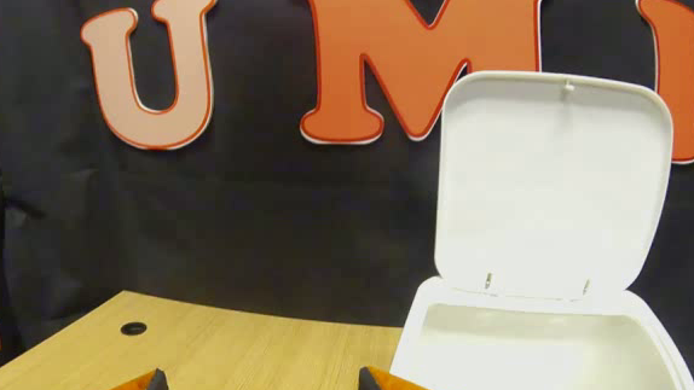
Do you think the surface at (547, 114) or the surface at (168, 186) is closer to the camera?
The surface at (547, 114)
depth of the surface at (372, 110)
Approximately 0.535 m
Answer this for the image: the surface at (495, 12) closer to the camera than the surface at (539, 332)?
No
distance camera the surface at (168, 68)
Approximately 0.566 m
